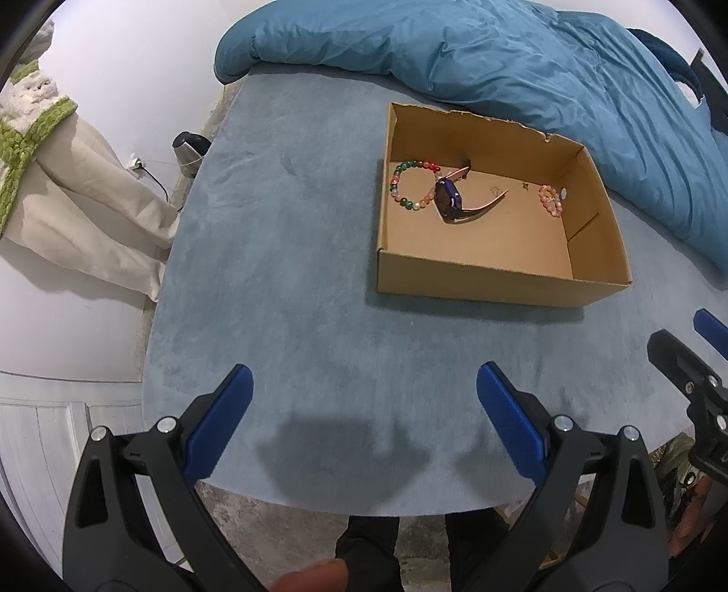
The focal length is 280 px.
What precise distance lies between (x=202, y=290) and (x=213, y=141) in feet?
1.126

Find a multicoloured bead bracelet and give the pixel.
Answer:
(409, 185)

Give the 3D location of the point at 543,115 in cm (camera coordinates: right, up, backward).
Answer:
(30.9, 30.2, -34.2)

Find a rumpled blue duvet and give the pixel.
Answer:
[500, 59]

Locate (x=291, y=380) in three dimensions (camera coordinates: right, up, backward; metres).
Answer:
(-0.086, -0.107, -0.308)

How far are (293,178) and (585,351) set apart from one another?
1.658ft

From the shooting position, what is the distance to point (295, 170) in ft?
1.307

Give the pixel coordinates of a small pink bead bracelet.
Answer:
(549, 200)

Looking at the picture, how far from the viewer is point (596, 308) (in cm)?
31.8

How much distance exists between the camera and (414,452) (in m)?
0.278

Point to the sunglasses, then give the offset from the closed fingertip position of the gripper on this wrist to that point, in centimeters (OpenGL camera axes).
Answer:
(451, 200), offset (10.9, 14.9, -20.2)

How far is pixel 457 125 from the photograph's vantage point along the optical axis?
0.318 m

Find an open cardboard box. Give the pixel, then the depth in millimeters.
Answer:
(477, 282), 264 millimeters

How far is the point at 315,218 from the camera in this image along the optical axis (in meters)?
0.370

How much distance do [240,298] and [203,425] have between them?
0.967ft

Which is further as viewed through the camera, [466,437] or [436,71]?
[436,71]

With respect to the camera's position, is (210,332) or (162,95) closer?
(210,332)

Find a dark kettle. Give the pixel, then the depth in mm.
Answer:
[188, 148], 909 mm

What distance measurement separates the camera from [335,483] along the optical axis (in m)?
0.270

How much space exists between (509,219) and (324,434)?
382 millimetres

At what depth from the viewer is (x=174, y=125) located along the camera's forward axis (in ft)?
3.124

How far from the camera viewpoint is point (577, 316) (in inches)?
12.49

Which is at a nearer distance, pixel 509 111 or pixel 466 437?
pixel 466 437
